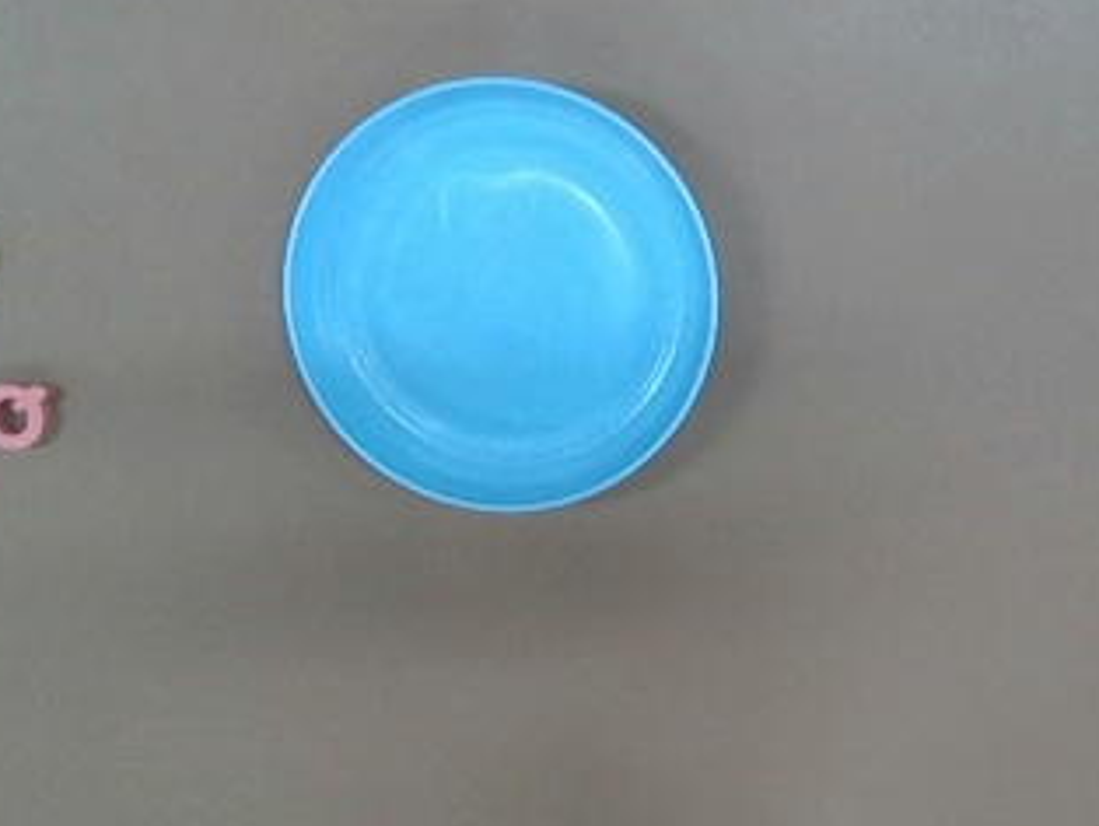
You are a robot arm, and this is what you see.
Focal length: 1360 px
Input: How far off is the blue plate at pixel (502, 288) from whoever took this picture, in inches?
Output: Roughly 24.9 in.
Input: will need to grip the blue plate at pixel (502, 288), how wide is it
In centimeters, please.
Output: Roughly 19.8 cm.
